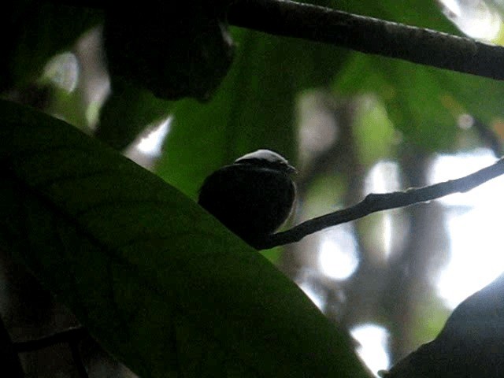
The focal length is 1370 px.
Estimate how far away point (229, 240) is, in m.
0.547
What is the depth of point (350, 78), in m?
0.916
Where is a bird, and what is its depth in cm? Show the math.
Position in the image: (251, 194)
Opposite edges: (212, 214), (295, 172)
Size in the image = sqrt((295 - 212)^2 + (214 - 172)^2) = 93 px
Real size: about 4.4 cm
Distance from the camera = focal length * real size / size in the image = 1370 * 4.4 / 93 = 64.8 cm
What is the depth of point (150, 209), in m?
0.554
